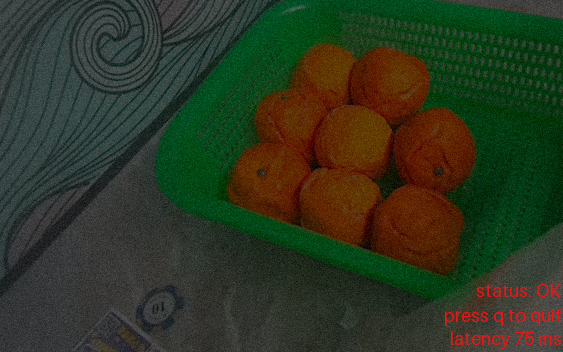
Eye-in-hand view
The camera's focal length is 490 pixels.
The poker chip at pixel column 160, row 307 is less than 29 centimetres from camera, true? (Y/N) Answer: N.
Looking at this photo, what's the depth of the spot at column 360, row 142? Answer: 41.9 centimetres.
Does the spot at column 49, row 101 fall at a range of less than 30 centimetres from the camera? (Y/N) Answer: N.
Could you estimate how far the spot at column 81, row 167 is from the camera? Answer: 59.4 centimetres.
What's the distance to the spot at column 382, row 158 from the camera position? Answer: 42.1 centimetres.
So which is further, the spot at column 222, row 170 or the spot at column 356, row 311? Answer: The spot at column 222, row 170.
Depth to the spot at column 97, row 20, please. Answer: 56.0 centimetres.
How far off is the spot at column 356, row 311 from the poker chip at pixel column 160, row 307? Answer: 17.4 centimetres.
